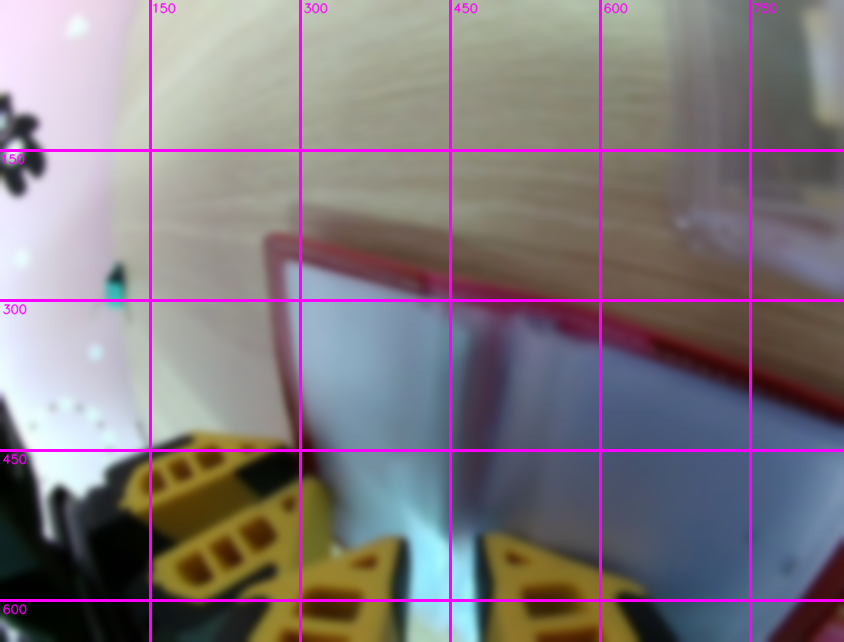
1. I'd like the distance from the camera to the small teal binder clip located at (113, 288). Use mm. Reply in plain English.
Somewhere near 352 mm.
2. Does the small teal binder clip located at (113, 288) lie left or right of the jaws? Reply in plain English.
The small teal binder clip located at (113, 288)? left.
